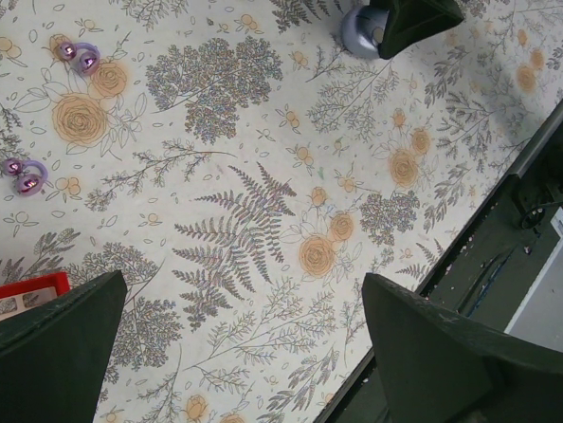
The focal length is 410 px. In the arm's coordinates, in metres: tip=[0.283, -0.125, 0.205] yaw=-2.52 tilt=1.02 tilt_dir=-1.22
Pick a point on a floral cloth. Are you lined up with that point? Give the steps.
Floral cloth: pixel (274, 166)
Where the gripper would land, going straight down: (148, 275)
Error right in the picture ≈ 0.112 m
Error up in the picture ≈ 0.100 m
Picture right, in the arm's axes = (cos(yaw), sin(yaw)) = (cos(-2.52), sin(-2.52)) = (-0.813, -0.582)
Picture up, in the arm's axes = (-sin(yaw), cos(yaw)) = (0.582, -0.813)
Move = error right * picture right + error up * picture up = 0.112 * (-0.813, -0.582) + 0.100 * (0.582, -0.813) = (-0.033, -0.146) m
Target = tip + move = (0.283, -0.125) + (-0.033, -0.146) = (0.250, -0.271) m
Distance to move = sqrt((-0.033)^2 + (-0.146)^2) = 0.150 m
Lined up (within 0.02 m)? 0.150 >= 0.02, so no
